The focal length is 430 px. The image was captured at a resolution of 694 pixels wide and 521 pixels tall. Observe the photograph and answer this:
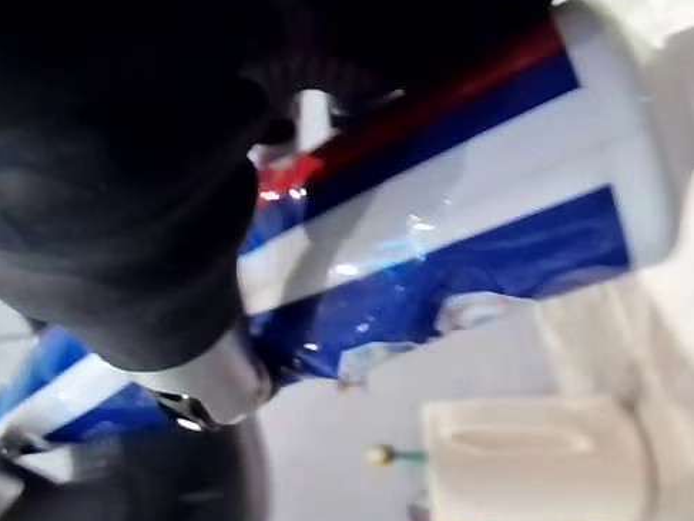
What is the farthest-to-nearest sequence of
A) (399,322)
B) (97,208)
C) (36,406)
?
1. (36,406)
2. (399,322)
3. (97,208)

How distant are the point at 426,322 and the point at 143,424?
11.4cm

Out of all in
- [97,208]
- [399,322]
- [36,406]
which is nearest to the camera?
[97,208]

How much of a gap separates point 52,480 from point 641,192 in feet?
0.810

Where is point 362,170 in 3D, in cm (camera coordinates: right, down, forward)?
(0.3, -1.6, 7.7)

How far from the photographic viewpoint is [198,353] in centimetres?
7.5

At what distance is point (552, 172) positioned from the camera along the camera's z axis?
0.059m

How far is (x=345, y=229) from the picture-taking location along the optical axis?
7.9cm

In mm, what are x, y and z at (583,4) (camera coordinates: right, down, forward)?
(30, -32, 55)

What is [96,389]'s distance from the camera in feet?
0.413

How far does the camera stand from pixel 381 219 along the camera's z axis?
7.6cm

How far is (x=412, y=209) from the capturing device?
7.2 centimetres

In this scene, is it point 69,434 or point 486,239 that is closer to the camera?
point 486,239

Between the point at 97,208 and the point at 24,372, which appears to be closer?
the point at 97,208

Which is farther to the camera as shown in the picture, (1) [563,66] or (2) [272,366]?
(2) [272,366]

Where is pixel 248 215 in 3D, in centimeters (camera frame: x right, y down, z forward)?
(-1.5, -0.7, 6.5)

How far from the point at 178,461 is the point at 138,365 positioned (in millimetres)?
149

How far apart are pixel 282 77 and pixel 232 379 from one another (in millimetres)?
56

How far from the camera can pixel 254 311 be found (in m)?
0.088

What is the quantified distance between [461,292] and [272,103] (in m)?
0.043

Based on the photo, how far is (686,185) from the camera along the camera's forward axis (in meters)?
0.057

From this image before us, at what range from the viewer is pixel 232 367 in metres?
0.082
